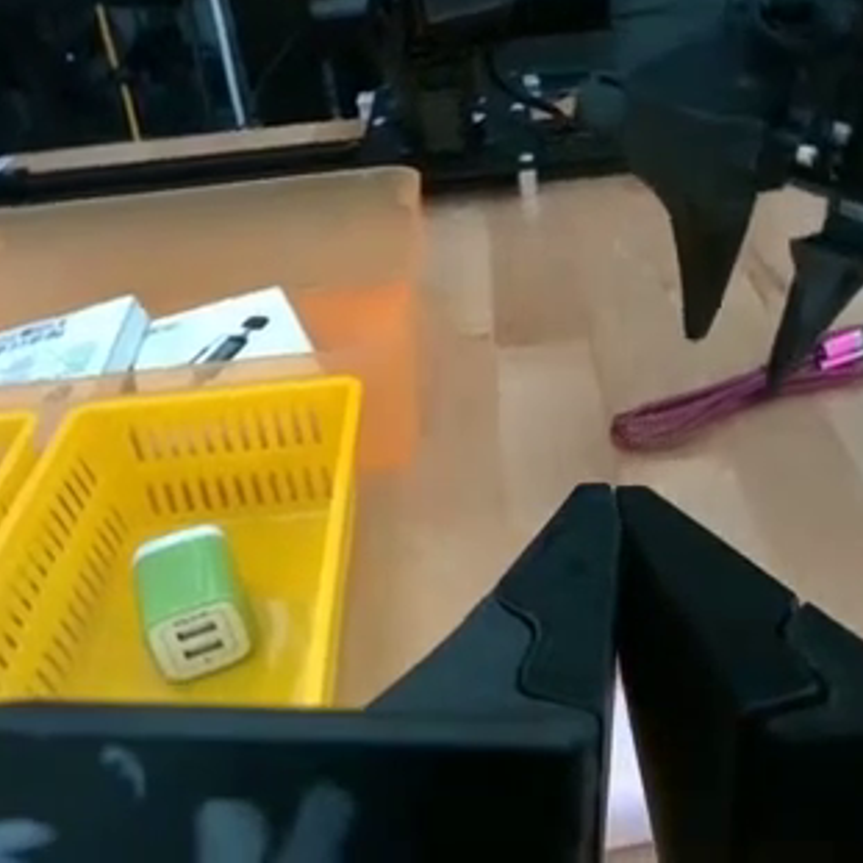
Q: camera to the small green charger distance pls
[cm]
A: 28.6 cm.
Q: Compute the real length of the small green charger. [cm]
A: 4.7 cm.
